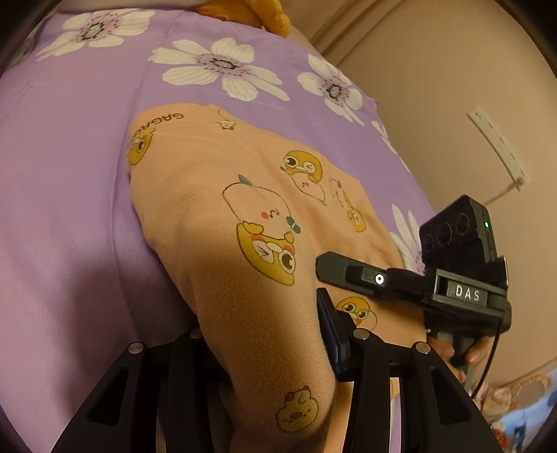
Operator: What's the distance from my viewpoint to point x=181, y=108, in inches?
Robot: Approximately 4 inches.
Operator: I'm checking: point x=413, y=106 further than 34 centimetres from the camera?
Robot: Yes
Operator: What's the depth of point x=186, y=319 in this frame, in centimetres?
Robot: It's roughly 9 centimetres from the lens.
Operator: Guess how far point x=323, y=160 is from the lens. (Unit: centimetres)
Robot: It's roughly 16 centimetres from the lens.
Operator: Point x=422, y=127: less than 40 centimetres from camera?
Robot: No
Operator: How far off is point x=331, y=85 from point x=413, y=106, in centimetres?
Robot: Around 69 centimetres, point to point.
